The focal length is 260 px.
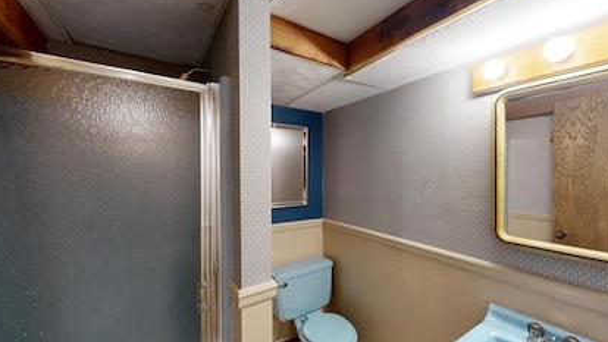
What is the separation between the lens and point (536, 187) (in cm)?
100

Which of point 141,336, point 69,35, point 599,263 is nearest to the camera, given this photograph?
point 599,263

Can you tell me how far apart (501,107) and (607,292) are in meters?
0.76

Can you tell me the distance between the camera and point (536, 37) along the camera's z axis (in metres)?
0.98

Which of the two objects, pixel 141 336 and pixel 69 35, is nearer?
pixel 141 336

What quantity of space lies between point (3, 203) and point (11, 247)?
133mm

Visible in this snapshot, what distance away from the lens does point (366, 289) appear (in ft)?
5.84

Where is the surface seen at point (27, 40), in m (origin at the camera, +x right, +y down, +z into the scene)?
(-1.14, -0.55, 1.19)

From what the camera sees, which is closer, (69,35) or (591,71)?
(591,71)

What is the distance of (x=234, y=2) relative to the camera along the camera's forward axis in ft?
3.30

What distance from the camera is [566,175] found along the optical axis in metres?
0.92

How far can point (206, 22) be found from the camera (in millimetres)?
1241

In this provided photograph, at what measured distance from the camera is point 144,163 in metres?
1.02

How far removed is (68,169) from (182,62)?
3.38 feet

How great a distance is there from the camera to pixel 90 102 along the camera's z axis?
94 centimetres

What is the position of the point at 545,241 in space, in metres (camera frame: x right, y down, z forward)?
(0.96, 0.28, 0.95)

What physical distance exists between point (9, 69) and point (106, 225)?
534 millimetres

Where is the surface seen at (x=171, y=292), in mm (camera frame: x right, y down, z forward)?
(-507, 481, 1067)

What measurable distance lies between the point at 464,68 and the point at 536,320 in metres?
1.15

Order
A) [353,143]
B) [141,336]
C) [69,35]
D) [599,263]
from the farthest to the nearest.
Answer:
1. [353,143]
2. [69,35]
3. [141,336]
4. [599,263]

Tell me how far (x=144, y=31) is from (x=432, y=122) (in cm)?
152

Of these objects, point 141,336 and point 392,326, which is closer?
point 141,336

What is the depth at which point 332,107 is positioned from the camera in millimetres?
2075
